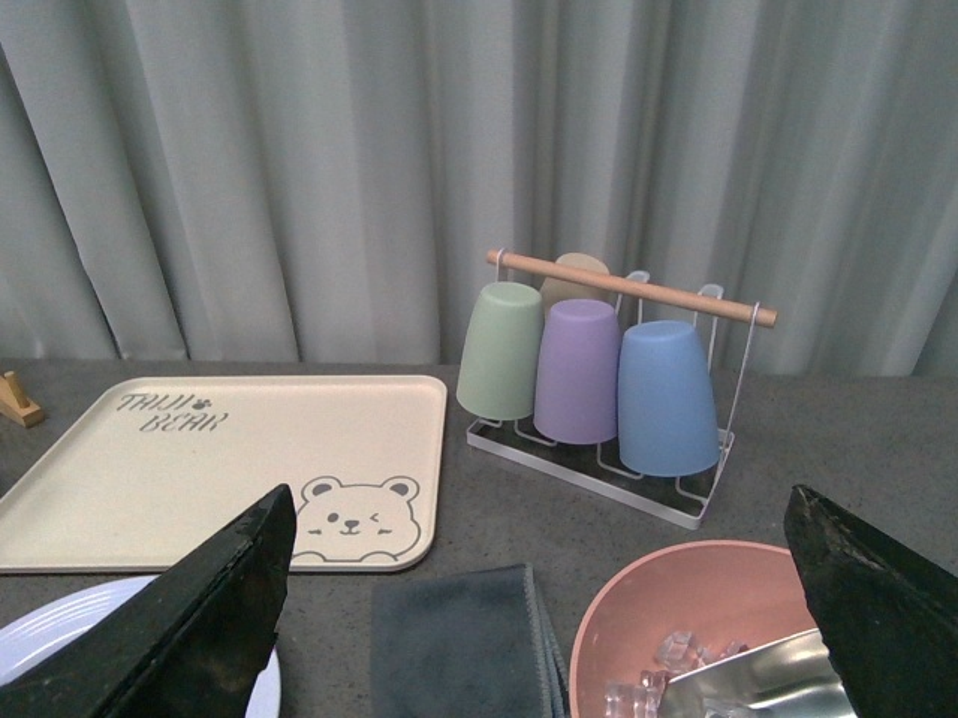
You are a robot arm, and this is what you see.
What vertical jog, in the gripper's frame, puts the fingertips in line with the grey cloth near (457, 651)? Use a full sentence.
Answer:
The up/down move of the end effector in its own frame that lines it up with the grey cloth near (457, 651) is 0.286 metres down.
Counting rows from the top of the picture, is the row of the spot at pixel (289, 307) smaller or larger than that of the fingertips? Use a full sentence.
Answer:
The row number is smaller for the spot at pixel (289, 307).
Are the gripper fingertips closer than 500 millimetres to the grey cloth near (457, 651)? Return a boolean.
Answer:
true
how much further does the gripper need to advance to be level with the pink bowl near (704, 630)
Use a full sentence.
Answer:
The pink bowl near (704, 630) lies ahead of the gripper tips, along the gripper axis, by 0.158 metres.
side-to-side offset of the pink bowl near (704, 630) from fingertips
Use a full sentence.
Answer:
The lateral shift required before the jaws line up with the pink bowl near (704, 630) is 0.129 metres to the right.
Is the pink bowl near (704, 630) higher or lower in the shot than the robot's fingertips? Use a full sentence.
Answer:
In the shot, the pink bowl near (704, 630) appears lower than the robot's fingertips.
